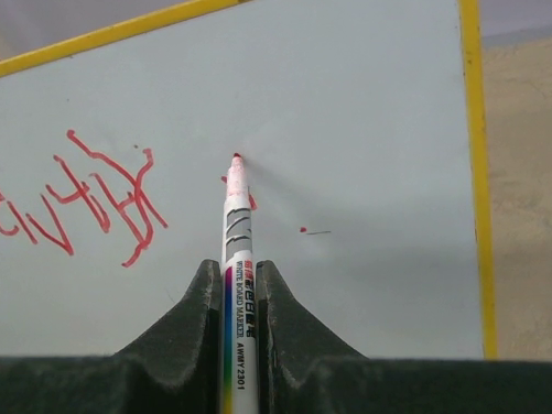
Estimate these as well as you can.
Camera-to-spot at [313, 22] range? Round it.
18cm.

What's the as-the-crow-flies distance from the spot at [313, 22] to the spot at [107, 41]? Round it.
9cm.

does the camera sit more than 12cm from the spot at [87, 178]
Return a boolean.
True

